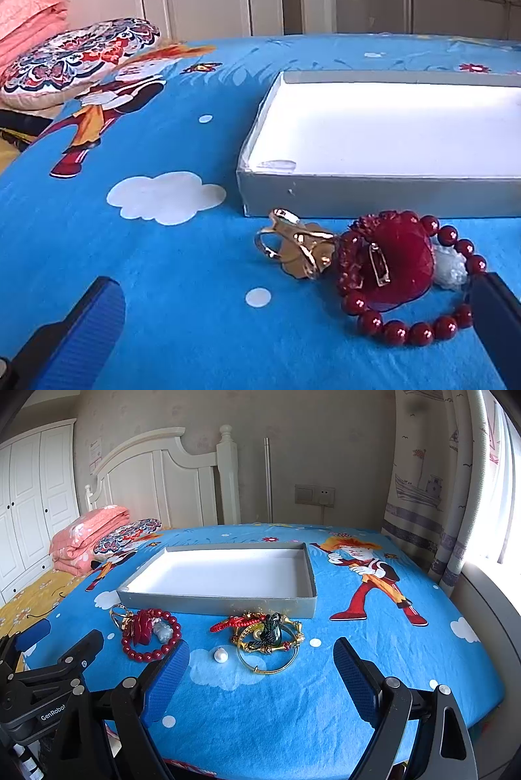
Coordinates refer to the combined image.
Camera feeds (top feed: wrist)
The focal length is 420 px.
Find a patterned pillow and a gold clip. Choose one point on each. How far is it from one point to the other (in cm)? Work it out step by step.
Patterned pillow: at (76, 53), depth: about 68.2 cm
Gold clip: at (297, 250), depth: about 20.8 cm
Difference in the image plane: about 48.1 cm
Depth difference = 68.2 - 20.8 = 47.4 cm
Total distance = sqrt(difference in the image plane^2 + depth difference^2) = sqrt(48.1^2 + 47.4^2) = 67.5 cm
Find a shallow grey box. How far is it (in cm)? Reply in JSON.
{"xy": [450, 185], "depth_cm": 22.2}
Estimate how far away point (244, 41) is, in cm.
54.7
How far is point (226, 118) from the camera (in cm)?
37.3
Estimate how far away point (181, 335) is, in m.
0.180
